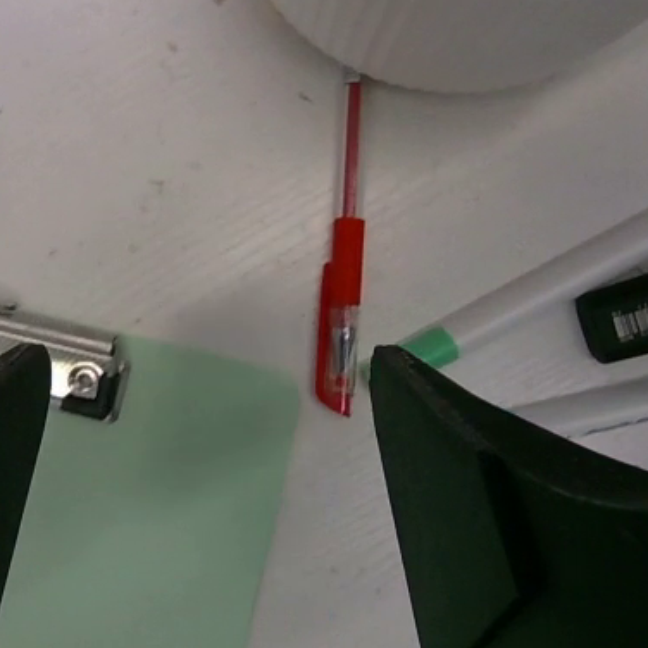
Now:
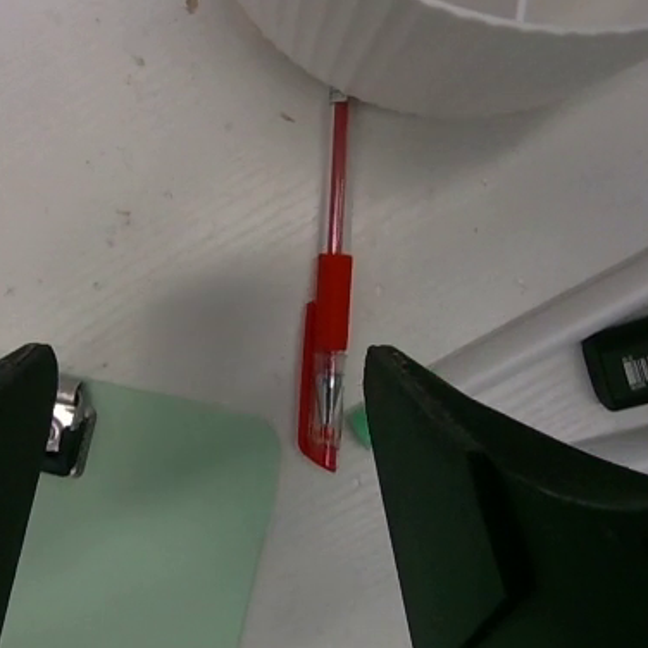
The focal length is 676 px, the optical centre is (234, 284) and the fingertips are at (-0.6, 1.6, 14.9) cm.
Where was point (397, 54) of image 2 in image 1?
[406, 24]
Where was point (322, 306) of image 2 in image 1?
[337, 266]
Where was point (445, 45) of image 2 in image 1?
[448, 14]
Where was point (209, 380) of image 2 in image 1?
[231, 339]
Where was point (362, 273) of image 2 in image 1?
[374, 236]
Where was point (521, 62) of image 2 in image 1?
[512, 28]
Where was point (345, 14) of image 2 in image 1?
out of view
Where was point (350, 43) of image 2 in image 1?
[363, 19]
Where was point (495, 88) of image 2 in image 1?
[491, 57]
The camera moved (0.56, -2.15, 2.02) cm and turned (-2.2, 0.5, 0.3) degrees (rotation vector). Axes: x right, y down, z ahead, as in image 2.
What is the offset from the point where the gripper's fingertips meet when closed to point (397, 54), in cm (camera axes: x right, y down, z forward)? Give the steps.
In image 1: (406, 24)
Lens distortion: small
Corrected for the turn = (406, 24) rotated by (2.2, -0.5, -0.3) degrees = (401, -7)
Shift in y = -7 - 54 = -61 px
Pixels from centre = -7 - 284 = -291 px
Depth = (focal length · move down - pixels from centre · move ahead) / shift = (676 · (-2.15) - (-291) · 2.02) / (-61) = (-1453.4 - (-587.82)) / (-61) = -865.58 / (-61) = 14.2 cm
Right of the camera = (x - centre x) · depth / focal length = (397 - 234) · 14.2 / 676 = 3.4 cm
Down from the camera = (y - centre y) · depth / focal length = (54 - 284) · 14.2 / 676 = -4.8 cm
Offset = (right, down, depth) - fingertips = (3.4, -4.8, 14.2) - (-0.6, 1.6, 14.9) = (4.0, -6.4, -0.7) cm
Is that point where the fingertips would close? no
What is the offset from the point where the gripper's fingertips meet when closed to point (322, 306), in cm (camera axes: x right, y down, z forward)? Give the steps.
In image 1: (337, 266)
Lens distortion: small
Corrected for the turn = (337, 266) rotated by (2.2, -0.5, -0.3) degrees = (331, 240)
Shift in y = 240 - 306 = -66 px
Pixels from centre = 240 - 284 = -44 px
Depth = (focal length · move down - pixels from centre · move ahead) / shift = (676 · (-2.15) - (-44) · 2.02) / (-66) = (-1453.4 - (-88.88)) / (-66) = -1364.52 / (-66) = 20.7 cm
Right of the camera = (x - centre x) · depth / focal length = (322 - 234) · 20.7 / 676 = 2.7 cm
Down from the camera = (y - centre y) · depth / focal length = (306 - 284) · 20.7 / 676 = 0.7 cm
Offset = (right, down, depth) - fingertips = (2.7, 0.7, 20.7) - (-0.6, 1.6, 14.9) = (3.3, -0.9, 5.8) cm
Is that point where the fingertips would close? no
